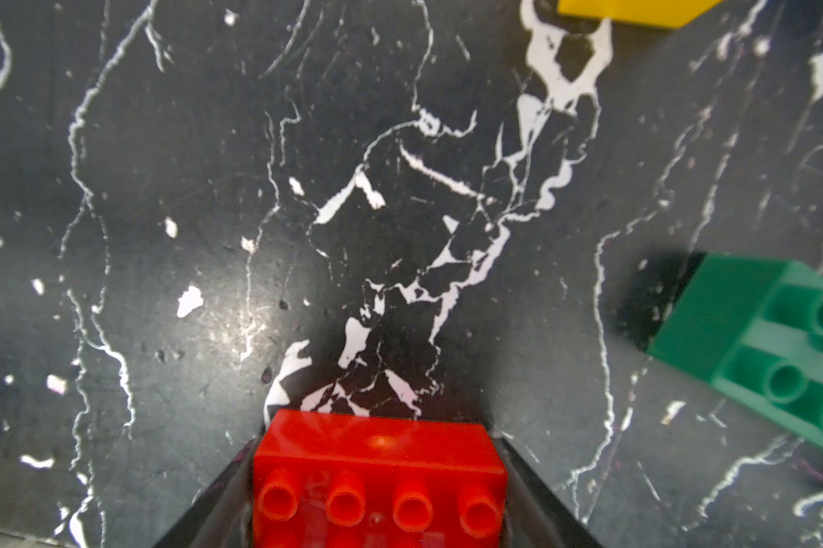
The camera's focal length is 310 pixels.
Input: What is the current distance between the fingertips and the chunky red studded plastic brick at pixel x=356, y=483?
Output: 0.9 inches
